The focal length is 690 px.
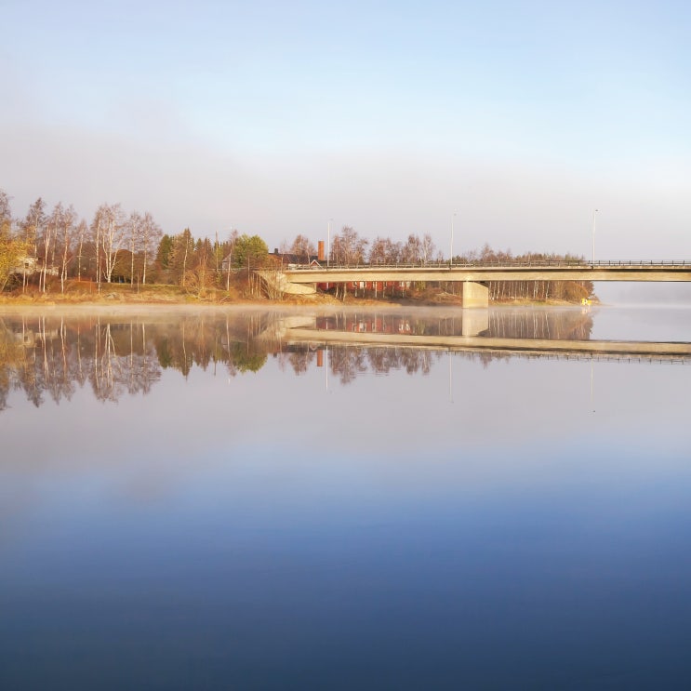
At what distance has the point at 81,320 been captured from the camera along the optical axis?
192 ft

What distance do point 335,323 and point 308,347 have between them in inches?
1166

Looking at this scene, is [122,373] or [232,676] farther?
[122,373]

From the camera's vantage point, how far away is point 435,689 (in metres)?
5.44

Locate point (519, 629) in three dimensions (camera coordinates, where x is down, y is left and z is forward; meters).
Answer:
(2.65, -1.62, 6.39)

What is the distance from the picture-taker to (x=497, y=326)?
208 ft

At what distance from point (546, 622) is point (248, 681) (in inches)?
113

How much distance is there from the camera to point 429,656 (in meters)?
5.93

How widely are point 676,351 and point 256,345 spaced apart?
23997mm

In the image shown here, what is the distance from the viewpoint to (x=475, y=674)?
568 centimetres

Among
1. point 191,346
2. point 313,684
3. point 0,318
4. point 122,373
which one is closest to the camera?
point 313,684

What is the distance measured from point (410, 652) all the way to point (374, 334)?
44.5m

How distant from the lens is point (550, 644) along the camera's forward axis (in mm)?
6117

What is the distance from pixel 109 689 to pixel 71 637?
99 centimetres

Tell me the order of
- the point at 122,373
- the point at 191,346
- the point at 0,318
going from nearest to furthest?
the point at 122,373, the point at 191,346, the point at 0,318

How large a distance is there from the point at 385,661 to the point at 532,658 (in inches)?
50.1

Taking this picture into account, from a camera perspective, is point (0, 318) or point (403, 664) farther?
point (0, 318)

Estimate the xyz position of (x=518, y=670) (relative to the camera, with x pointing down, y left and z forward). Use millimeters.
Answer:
(2719, -1449, 5742)

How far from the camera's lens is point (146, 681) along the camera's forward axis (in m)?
5.51

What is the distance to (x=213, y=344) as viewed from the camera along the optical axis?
3734 cm

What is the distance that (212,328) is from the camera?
2024 inches

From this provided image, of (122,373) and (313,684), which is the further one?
(122,373)

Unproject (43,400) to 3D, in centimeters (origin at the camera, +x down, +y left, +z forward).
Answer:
(149, 820, 1859)
